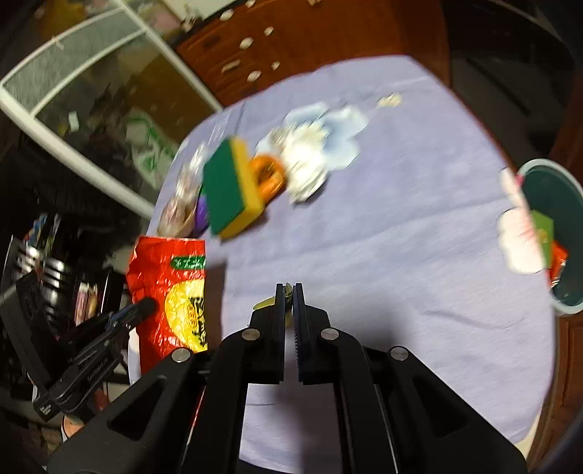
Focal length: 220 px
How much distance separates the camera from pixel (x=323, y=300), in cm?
Around 19.4cm.
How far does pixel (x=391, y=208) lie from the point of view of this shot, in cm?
Around 20.0cm.
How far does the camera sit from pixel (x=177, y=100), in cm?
Around 116.3cm.
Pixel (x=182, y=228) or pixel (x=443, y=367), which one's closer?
Pixel (x=443, y=367).
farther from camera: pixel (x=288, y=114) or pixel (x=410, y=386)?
Pixel (x=288, y=114).
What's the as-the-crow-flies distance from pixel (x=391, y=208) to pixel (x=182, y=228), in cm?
Around 25.3cm.
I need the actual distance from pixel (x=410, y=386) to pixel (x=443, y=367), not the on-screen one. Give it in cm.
Around 12.6cm.
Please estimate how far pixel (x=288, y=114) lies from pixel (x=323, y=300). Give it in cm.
Around 30.0cm.
